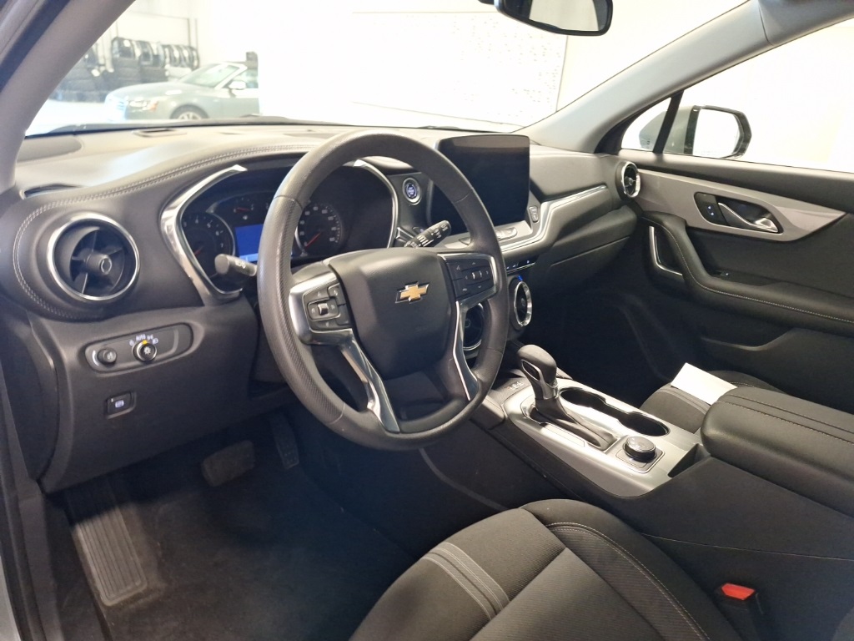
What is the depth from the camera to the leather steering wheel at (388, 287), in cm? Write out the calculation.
Edges: (382, 131), (382, 449)
Physical size parallel to the image plane ≈ 39.2 cm
Apparent size = 449 - 131 = 318 px
Focal length ≈ 570 px
Depth = focal length × physical size / apparent size = 570 × 39.2 / 318 = 70.3 cm
